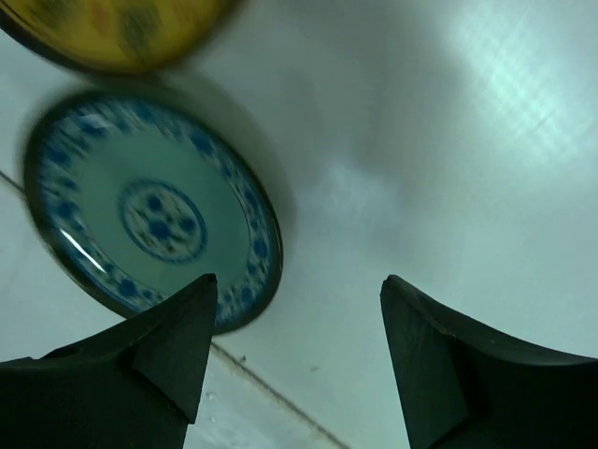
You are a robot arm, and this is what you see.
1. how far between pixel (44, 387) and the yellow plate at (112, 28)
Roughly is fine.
I'd say 16cm.
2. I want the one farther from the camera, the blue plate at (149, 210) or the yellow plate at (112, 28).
I'd go with the blue plate.
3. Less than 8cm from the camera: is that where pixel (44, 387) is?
yes
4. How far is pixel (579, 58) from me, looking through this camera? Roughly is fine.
That's 13cm.
